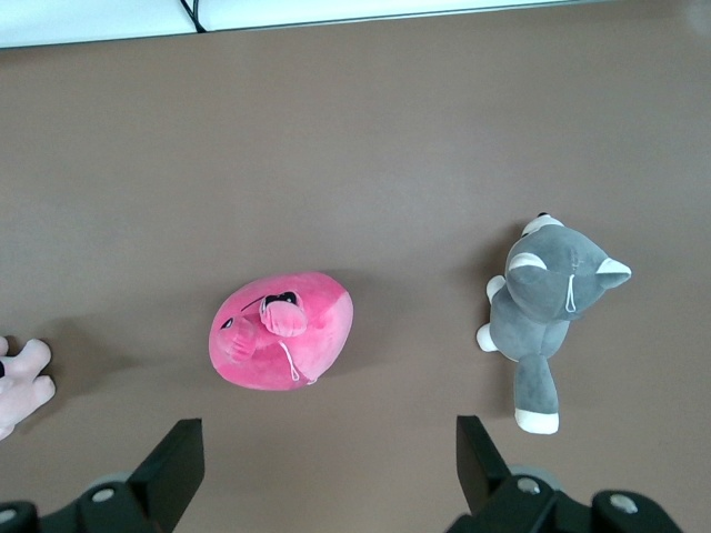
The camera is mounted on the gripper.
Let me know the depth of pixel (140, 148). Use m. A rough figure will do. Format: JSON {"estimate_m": 0.61}
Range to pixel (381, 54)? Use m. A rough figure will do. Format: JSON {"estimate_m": 0.61}
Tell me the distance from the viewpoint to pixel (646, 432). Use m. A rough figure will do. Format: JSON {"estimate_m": 0.65}
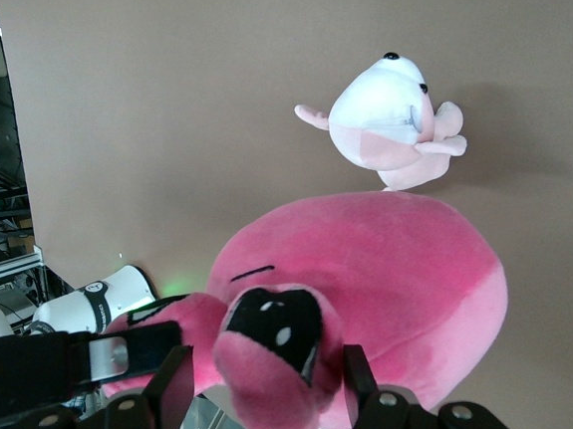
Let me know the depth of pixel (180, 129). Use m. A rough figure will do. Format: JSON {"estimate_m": 0.77}
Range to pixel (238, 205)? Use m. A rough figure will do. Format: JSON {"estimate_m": 0.73}
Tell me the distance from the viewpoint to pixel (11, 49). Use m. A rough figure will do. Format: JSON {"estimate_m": 1.15}
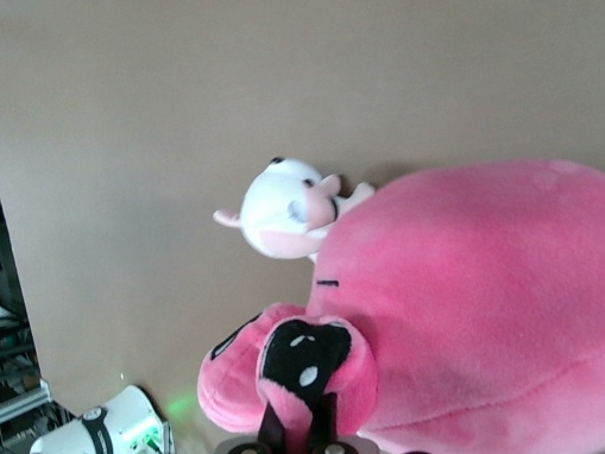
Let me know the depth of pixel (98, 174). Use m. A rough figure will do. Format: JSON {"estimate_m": 1.04}
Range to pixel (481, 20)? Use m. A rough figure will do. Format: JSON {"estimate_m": 0.47}
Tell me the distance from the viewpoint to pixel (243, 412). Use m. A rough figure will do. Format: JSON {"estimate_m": 0.15}
